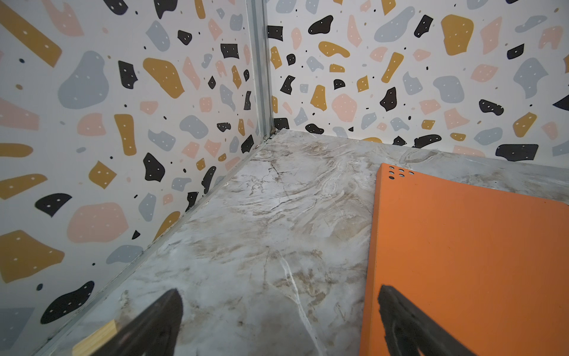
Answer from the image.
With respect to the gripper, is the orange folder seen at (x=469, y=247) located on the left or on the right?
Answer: Right, no doubt.
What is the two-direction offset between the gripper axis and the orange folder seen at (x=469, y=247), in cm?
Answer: Shift 20.9 cm right and 6.6 cm down.
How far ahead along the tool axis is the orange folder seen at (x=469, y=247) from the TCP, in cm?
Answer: 10.3 cm in the pointing direction.
